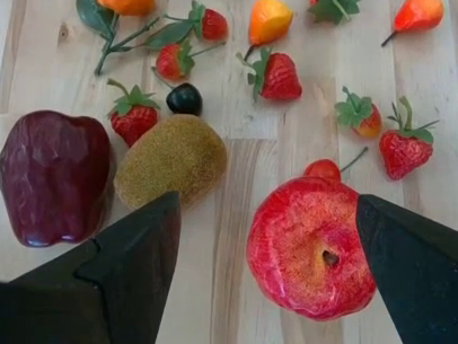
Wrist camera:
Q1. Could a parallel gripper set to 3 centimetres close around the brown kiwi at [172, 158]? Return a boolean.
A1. false

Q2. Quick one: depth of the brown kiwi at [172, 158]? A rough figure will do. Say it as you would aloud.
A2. twenty-one centimetres

